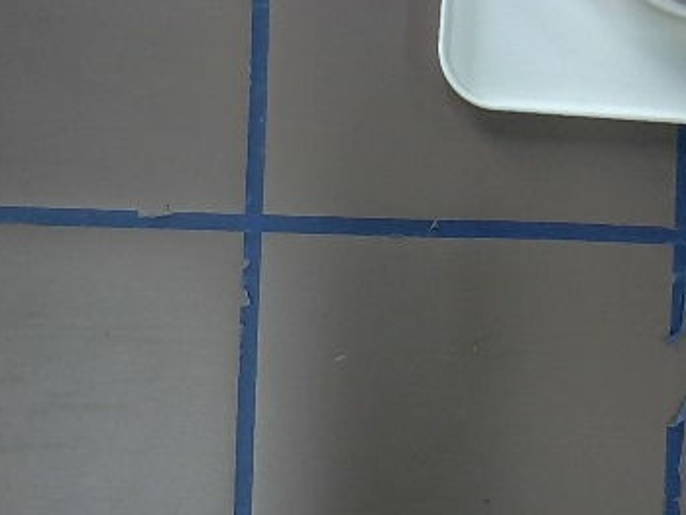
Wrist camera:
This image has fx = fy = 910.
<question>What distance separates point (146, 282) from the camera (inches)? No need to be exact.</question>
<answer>20 inches</answer>
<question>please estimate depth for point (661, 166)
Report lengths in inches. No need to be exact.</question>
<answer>20 inches</answer>
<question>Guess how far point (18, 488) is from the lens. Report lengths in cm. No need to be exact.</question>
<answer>50 centimetres</answer>
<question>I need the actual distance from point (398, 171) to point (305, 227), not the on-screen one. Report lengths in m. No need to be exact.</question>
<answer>0.06 metres</answer>
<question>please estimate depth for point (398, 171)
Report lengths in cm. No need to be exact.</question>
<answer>51 centimetres</answer>
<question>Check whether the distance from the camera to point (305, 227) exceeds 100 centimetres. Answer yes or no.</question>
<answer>No</answer>
